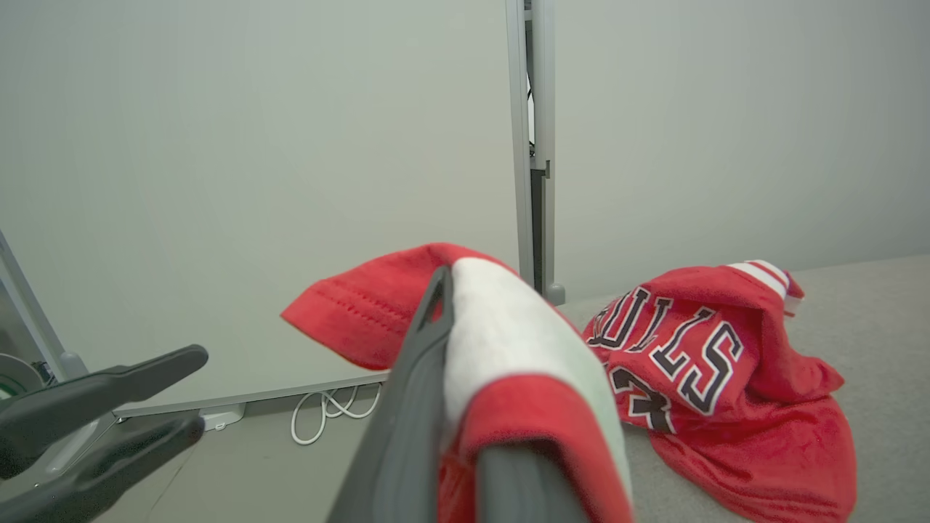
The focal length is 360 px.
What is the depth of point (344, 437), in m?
0.749
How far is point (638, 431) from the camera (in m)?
0.274
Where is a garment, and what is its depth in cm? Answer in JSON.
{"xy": [715, 383], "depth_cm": 21.6}
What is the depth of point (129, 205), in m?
0.617
